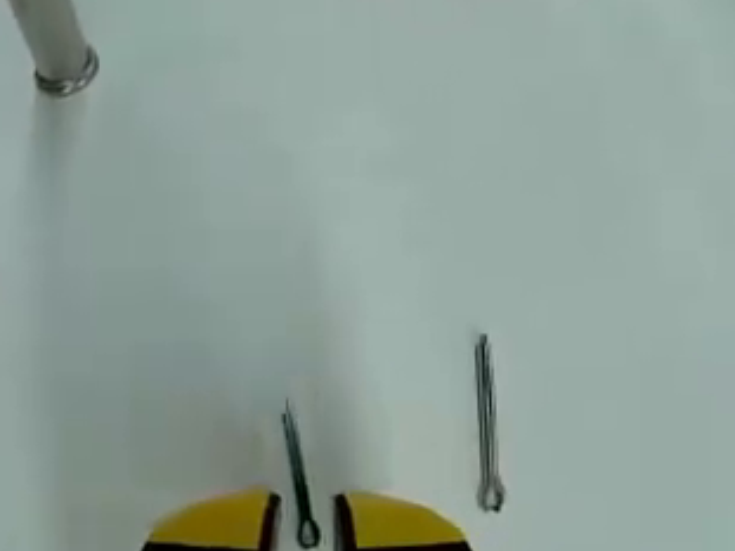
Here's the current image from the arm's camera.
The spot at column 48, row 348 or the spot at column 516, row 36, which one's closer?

The spot at column 48, row 348

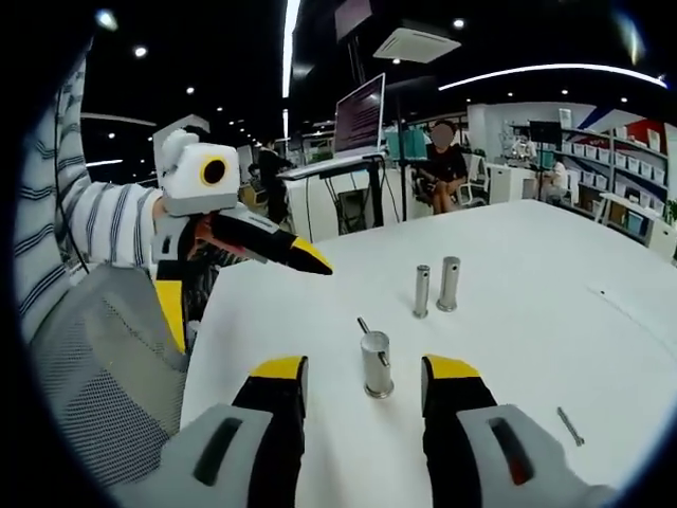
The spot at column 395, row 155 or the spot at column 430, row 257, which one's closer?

The spot at column 430, row 257

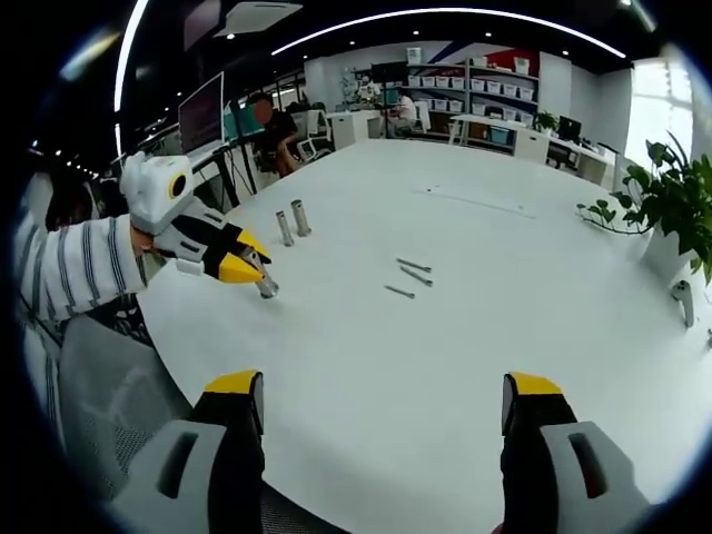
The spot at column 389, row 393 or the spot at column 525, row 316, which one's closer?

The spot at column 389, row 393

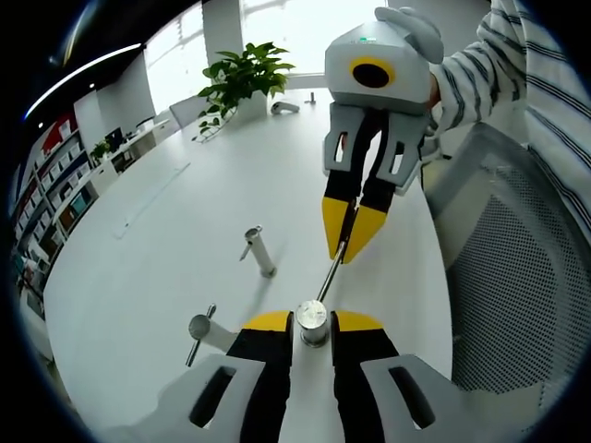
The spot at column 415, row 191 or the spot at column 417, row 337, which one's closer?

The spot at column 417, row 337

